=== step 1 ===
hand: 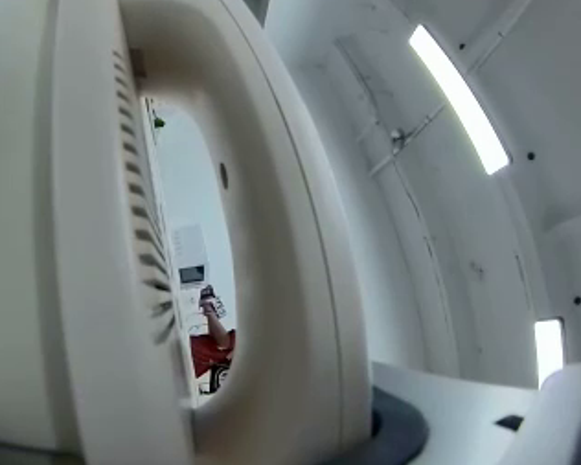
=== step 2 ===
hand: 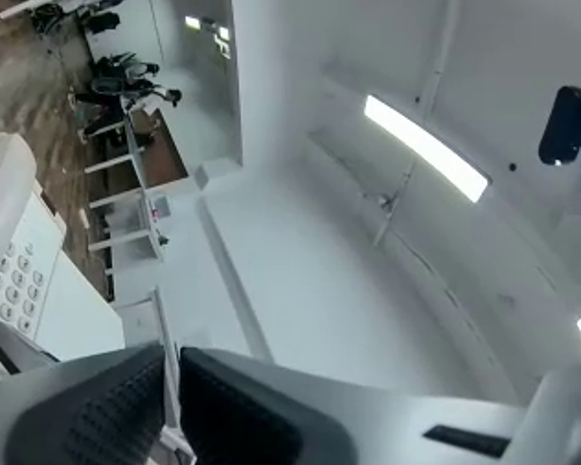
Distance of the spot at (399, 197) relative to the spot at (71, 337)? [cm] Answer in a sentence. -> The estimated distance from the spot at (399, 197) to the spot at (71, 337) is 270cm.
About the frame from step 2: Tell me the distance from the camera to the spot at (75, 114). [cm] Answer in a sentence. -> Seen from the camera, the spot at (75, 114) lies at a depth of 272cm.
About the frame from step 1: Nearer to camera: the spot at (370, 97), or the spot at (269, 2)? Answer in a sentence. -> The nearer to the camera, of the spot at (370, 97) and the spot at (269, 2), is the spot at (269, 2).
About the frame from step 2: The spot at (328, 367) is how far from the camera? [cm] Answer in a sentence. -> The camera sees the spot at (328, 367) at a depth of 238cm.
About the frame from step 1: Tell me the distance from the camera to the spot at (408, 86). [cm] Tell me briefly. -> The spot at (408, 86) is at a depth of 264cm.
